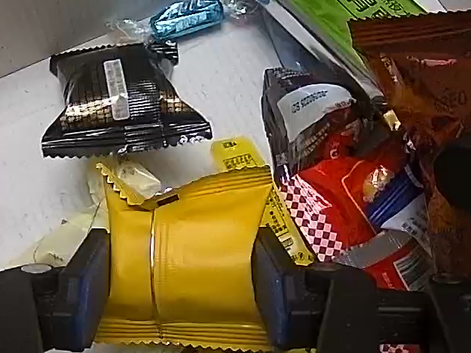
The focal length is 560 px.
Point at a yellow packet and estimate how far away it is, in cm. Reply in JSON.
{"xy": [183, 242], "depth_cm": 14.4}
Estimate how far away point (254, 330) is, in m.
0.141
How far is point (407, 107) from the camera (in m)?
0.159
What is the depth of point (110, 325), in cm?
14.6
